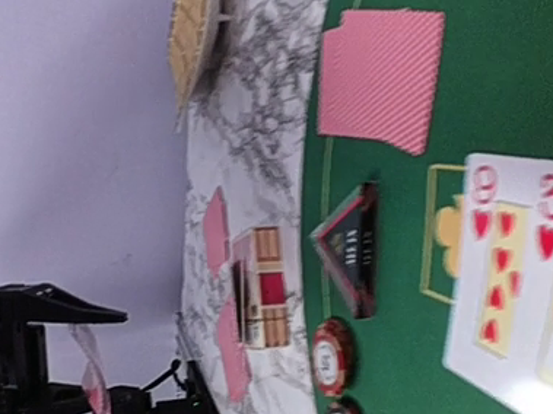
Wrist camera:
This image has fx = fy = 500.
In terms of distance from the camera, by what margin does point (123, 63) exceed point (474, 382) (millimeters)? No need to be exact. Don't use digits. four hundred seventy-seven millimetres
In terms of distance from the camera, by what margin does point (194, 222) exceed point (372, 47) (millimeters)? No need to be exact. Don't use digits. four hundred two millimetres
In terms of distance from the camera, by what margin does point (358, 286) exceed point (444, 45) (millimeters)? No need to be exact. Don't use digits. fifty-seven millimetres
